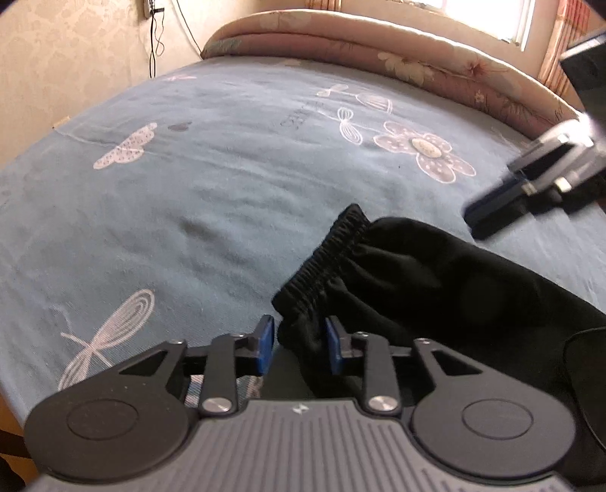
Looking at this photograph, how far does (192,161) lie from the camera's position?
1.030 ft

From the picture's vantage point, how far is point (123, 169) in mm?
301

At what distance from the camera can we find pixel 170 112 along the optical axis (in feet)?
1.373

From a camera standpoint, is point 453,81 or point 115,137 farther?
point 453,81

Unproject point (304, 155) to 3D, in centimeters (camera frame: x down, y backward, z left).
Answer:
(-12.4, -33.6, -0.4)

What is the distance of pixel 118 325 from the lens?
0.587 ft

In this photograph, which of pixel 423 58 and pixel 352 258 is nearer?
pixel 352 258

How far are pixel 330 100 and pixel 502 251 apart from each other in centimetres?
41.1

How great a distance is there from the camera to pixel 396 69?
0.698 m

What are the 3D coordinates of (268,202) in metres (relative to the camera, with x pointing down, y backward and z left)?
(-0.052, -0.274, 0.032)

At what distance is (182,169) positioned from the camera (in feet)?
0.992

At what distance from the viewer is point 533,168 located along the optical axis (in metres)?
0.153

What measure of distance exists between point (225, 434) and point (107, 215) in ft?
0.941

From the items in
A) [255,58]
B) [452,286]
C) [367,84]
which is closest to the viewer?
[452,286]

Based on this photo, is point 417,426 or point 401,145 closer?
point 417,426

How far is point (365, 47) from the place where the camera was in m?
0.700

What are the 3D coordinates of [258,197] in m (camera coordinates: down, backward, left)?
(-0.058, -0.278, 0.043)

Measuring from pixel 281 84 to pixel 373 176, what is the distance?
375 mm

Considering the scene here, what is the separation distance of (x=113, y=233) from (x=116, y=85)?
4.138ft

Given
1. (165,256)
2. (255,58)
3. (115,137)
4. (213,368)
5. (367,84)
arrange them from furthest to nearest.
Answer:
(255,58) → (367,84) → (115,137) → (165,256) → (213,368)

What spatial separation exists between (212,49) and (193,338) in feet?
3.613

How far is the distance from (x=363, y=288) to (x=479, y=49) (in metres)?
2.469

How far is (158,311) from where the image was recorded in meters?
0.191
